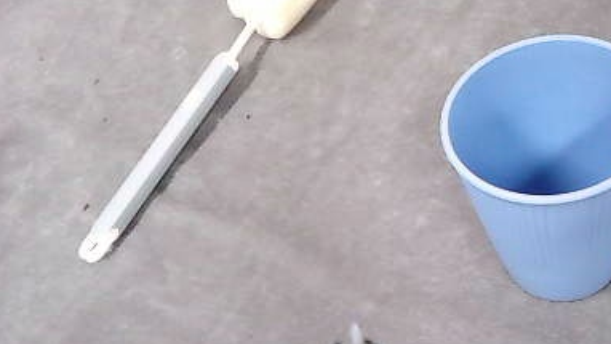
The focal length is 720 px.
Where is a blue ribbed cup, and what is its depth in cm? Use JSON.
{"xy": [554, 120], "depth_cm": 32.1}
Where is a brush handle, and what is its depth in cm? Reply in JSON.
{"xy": [120, 210], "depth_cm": 45.5}
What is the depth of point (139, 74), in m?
0.540
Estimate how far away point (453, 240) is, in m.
0.387
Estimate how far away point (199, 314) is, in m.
0.407
